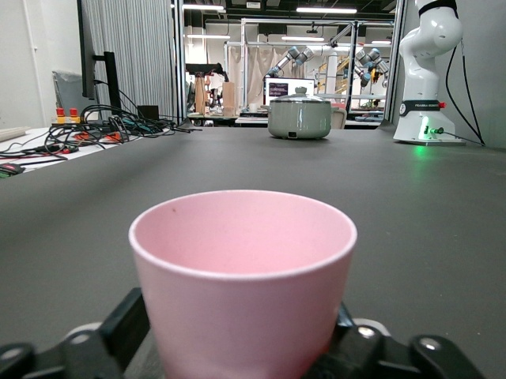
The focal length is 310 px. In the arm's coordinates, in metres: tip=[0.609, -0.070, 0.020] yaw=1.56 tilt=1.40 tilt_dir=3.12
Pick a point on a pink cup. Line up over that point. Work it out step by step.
Pink cup: at (243, 268)
Where the gripper would land: (236, 308)
Offset right in the picture: about 0.004 m
Offset up in the picture: about -0.006 m (as if seen from straight overhead; perspective puts the point's pixel above the landing spot)
Picture right, in the arm's axes = (cos(yaw), sin(yaw)) = (cos(1.56), sin(1.56)) = (0.011, 1.000)
Picture up, in the arm's axes = (-sin(yaw), cos(yaw)) = (-1.000, 0.011)
Move = offset right * picture right + offset up * picture up = 0.004 * (0.011, 1.000) + (-0.006) * (-1.000, 0.011) = (0.006, 0.004) m
New position = tip + move = (0.609, -0.070) + (0.006, 0.004) = (0.615, -0.066) m
Distance to move = sqrt(0.006^2 + 0.004^2) = 0.007 m
Lined up already (within 0.02 m)? 0.007 < 0.02, so yes
